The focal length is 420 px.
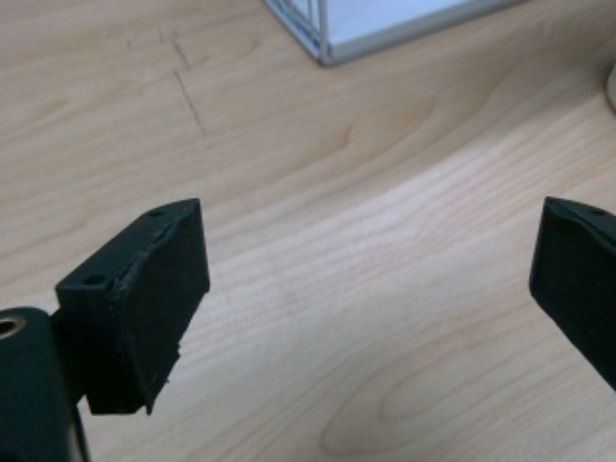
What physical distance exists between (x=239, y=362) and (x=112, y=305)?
0.304 ft

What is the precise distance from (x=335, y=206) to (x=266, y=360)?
7.3 cm

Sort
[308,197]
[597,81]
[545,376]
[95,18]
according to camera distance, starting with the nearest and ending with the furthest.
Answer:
[545,376], [308,197], [597,81], [95,18]

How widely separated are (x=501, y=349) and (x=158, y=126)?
197 millimetres

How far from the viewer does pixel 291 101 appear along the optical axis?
231mm

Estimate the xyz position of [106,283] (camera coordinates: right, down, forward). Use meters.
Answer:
(-0.032, 0.009, 0.070)

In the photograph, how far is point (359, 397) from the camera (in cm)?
14.2

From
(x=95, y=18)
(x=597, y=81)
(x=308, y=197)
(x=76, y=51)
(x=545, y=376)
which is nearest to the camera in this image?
(x=545, y=376)

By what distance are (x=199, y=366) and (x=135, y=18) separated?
24.9 centimetres

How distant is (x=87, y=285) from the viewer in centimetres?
6.9

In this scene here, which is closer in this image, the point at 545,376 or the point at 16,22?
the point at 545,376

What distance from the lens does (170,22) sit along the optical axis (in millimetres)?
287

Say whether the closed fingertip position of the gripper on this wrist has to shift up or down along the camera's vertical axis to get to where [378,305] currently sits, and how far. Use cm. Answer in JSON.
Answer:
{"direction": "down", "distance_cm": 2.7}

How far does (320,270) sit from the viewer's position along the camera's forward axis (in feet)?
0.56

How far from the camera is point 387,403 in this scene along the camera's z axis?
14.0 cm

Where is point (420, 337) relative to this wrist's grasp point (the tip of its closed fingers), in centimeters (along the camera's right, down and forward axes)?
(2.2, 3.7, 4.1)

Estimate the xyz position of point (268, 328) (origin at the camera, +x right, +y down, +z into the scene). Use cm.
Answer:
(-1.4, 3.7, 16.0)

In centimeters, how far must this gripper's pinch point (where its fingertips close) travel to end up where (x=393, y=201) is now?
8.0

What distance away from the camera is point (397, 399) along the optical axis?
0.461 feet

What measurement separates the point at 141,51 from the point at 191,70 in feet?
0.14

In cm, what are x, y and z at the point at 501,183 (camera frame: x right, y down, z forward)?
(9.0, -2.2, 18.7)

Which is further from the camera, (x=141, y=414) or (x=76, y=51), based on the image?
(x=76, y=51)

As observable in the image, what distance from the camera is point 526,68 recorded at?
23.1 centimetres

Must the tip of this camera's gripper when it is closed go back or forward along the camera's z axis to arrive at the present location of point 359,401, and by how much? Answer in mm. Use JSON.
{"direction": "forward", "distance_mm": 31}

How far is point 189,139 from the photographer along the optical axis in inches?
8.67

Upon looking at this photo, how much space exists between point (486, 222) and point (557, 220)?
91 mm

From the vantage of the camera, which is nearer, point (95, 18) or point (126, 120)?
point (126, 120)
